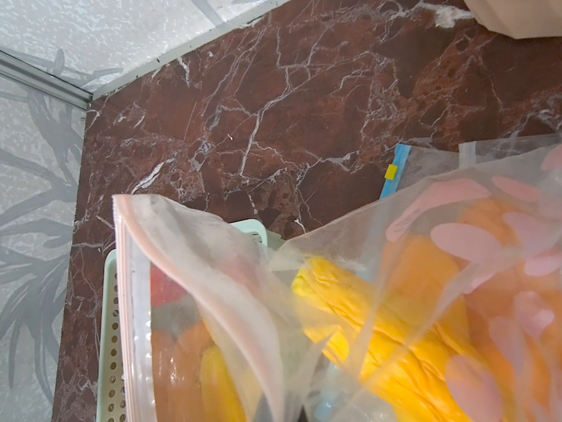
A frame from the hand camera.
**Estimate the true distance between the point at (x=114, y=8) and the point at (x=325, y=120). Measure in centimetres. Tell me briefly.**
Approximately 38.5 centimetres.

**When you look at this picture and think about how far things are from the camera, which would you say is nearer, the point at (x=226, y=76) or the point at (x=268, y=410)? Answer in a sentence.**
The point at (x=268, y=410) is nearer.

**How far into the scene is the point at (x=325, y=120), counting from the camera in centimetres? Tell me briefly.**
39.1 centimetres or so.

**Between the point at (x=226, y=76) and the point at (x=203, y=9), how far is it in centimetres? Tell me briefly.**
approx 11.5 centimetres

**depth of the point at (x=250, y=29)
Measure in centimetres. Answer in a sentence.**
It's 48.2 centimetres away.

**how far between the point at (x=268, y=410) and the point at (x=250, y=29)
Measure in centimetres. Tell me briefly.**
Around 49.4 centimetres, point to point.

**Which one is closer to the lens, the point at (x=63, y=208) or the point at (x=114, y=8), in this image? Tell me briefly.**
Closer: the point at (x=114, y=8)

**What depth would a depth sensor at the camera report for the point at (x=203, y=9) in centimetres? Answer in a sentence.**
It's roughly 52.0 centimetres from the lens.

